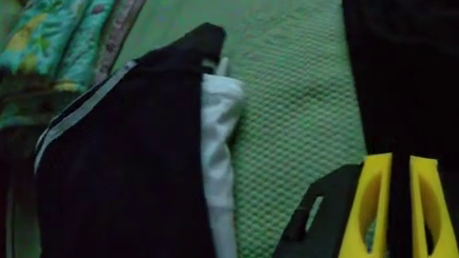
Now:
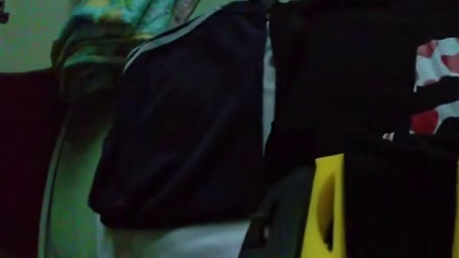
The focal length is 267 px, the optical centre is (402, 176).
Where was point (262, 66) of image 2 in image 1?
[203, 168]
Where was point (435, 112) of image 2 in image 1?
out of view
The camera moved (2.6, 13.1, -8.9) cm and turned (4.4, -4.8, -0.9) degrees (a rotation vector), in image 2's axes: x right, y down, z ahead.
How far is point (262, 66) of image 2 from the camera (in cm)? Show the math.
In image 1: (203, 168)
Lens distortion: too large to triangulate
Estimated depth ≈ 26.7 cm
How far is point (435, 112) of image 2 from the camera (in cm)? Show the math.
In image 1: out of view, so can't triangulate
Estimated depth ≈ 28.4 cm
